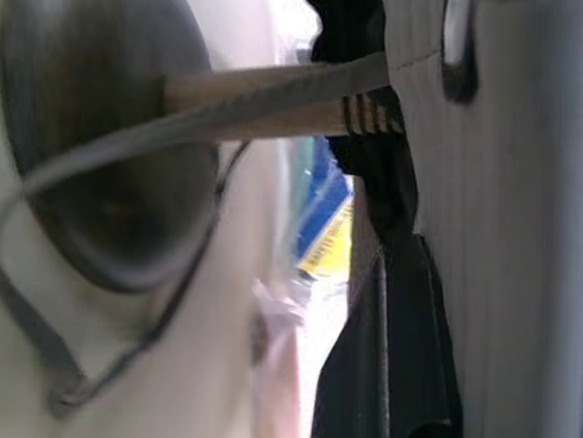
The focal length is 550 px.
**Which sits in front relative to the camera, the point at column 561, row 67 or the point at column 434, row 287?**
The point at column 561, row 67.

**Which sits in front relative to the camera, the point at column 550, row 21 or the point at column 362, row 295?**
The point at column 550, row 21.

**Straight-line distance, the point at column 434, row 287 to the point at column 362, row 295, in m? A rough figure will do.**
Approximately 0.01 metres.

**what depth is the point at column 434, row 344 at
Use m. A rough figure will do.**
Approximately 0.06 metres.

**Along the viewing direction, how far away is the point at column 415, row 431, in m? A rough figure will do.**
Approximately 0.06 metres.

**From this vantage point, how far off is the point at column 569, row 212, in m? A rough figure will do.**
Approximately 0.05 metres.

